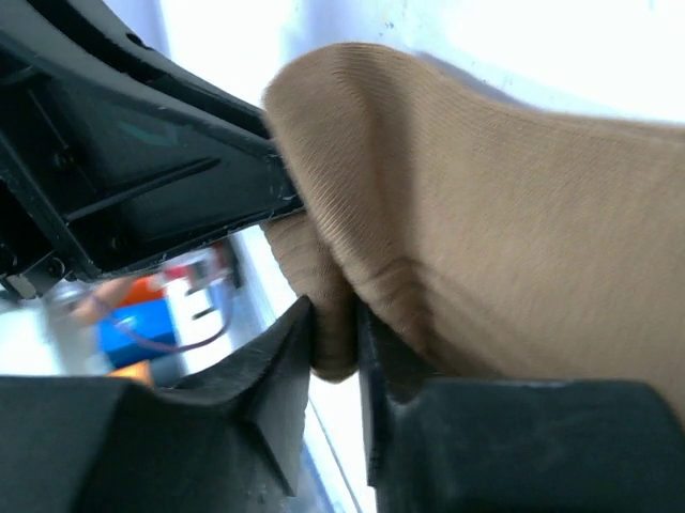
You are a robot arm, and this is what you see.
(1) I want to know how far the spot at [310, 112] is from the camera. I need it in mm. Roughly is fine. Number only.
Solution: 103
(2) In the actual world, the spot at [538, 319] is how far from the spot at [149, 118] in mm? Roughly is fine. Number only.
Solution: 117
(3) Depth to the spot at [149, 118], please. I need it in mm. Roughly is fine. Number only.
Solution: 123
